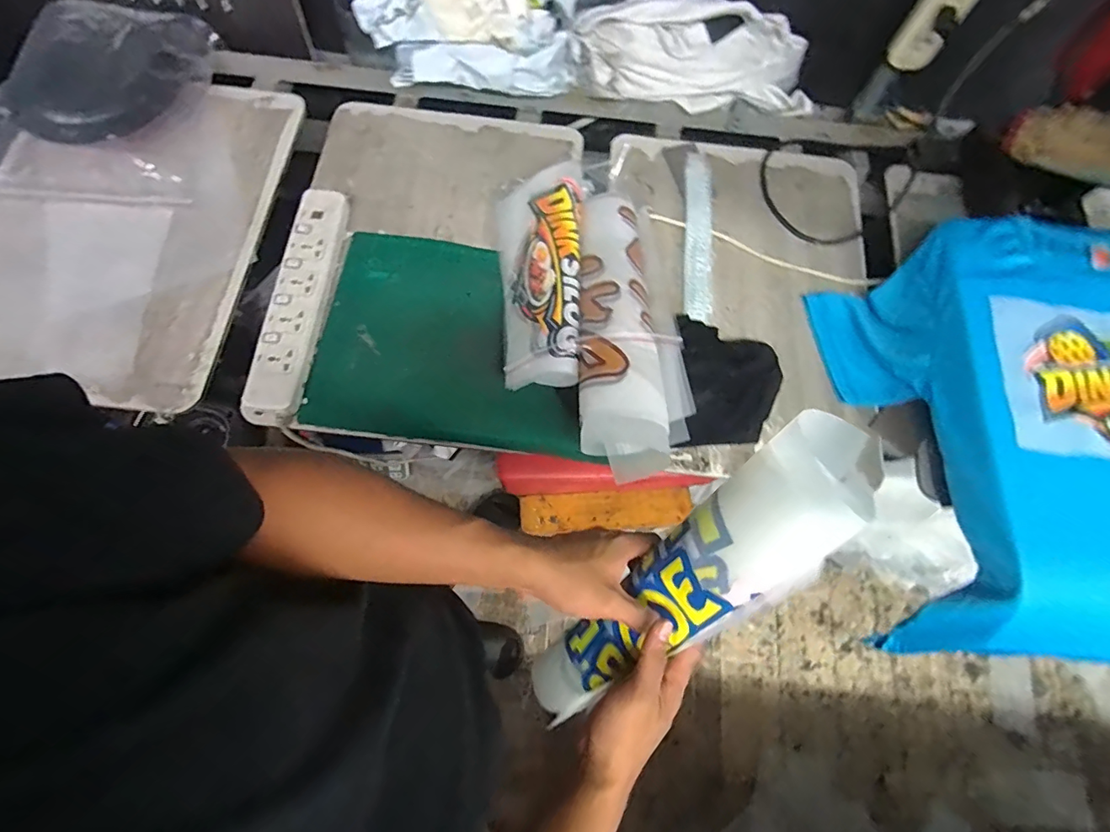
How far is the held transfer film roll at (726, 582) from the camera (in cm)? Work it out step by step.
Endpoints: (553, 726), (872, 434)
Real size: about 35.3 cm
Size in the image = sqrt((872 - 553)^2 + (726 - 434)^2) = 432 px
Focal length: about 490 px
Depth = focal length * real size / size in the image = 490 * 35.3 / 432 = 40.0 cm
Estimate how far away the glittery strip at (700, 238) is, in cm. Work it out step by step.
Endpoints: (699, 151), (698, 320)
Real size: about 26.0 cm
Size in the image = sqrt((699 - 698)^2 + (320 - 151)^2) = 169 px
Depth = focal length * real size / size in the image = 490 * 26.0 / 169 = 75.4 cm
